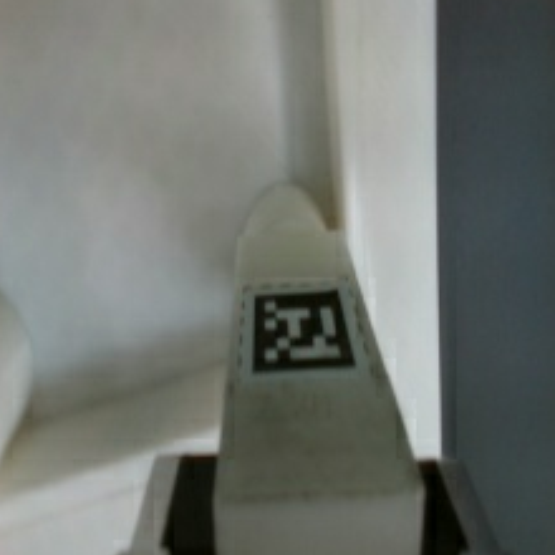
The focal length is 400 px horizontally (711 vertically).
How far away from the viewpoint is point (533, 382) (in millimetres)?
170

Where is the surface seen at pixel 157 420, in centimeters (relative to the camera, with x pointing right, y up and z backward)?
(-4.4, -2.9, -14.7)

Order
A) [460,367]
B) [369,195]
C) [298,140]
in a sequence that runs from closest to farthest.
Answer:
[369,195], [298,140], [460,367]

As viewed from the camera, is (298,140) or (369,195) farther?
(298,140)

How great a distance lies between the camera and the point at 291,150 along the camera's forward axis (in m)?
0.144

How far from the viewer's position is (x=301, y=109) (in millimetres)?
141

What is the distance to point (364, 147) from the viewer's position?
11.7cm

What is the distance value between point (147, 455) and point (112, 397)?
0.033 metres

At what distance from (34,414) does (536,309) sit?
20.5 centimetres

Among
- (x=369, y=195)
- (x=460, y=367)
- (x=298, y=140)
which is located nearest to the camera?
(x=369, y=195)

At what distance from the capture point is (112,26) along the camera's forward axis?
0.437 feet

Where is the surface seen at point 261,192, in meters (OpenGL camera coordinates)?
(-0.006, 0.018, -0.147)

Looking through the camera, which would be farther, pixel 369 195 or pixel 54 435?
pixel 54 435

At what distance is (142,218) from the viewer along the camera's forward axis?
0.147 metres

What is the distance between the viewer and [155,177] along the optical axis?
5.68 inches

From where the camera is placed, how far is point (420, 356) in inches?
5.25

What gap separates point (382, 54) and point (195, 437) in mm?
92

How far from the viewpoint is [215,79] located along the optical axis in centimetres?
13.8

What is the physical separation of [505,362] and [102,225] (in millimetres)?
164

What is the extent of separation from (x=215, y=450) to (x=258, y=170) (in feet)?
0.189

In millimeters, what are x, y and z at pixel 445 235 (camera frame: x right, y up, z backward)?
(65, 9, -154)

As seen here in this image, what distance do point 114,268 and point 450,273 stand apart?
13.0cm
